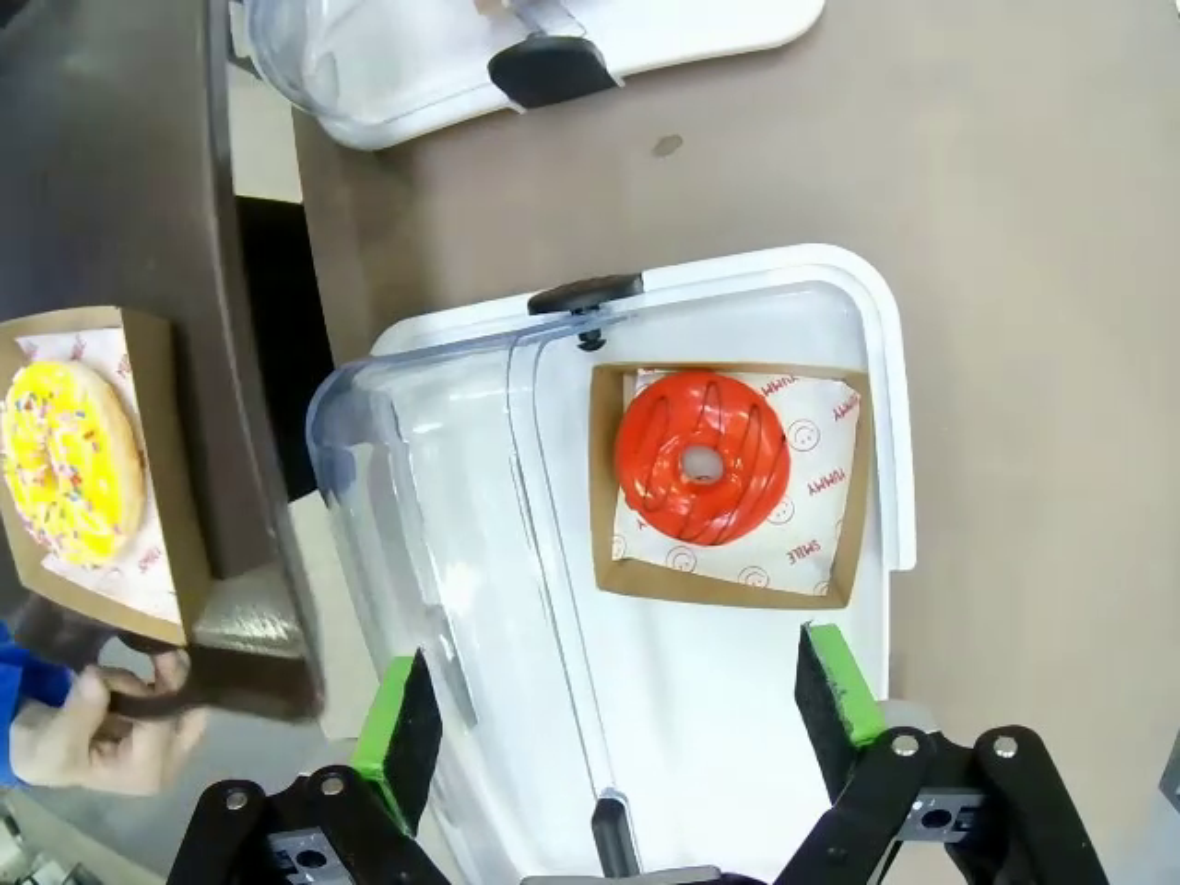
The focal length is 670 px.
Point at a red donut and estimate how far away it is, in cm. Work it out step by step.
Pixel: (703, 452)
Edge pixels: (620, 431), (787, 486)
Size in the image = √((787 − 620)² + (486 − 431)²) = 176 px
Physical size ≈ 9.2 cm
Distance = focal length × physical size / size in the image = 670 × 9.2 / 176 = 35.0 cm
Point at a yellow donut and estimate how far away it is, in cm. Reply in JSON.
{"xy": [70, 456], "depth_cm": 21.3}
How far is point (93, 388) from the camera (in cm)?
20.5
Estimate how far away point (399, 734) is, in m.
0.11
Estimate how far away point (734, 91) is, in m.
0.32
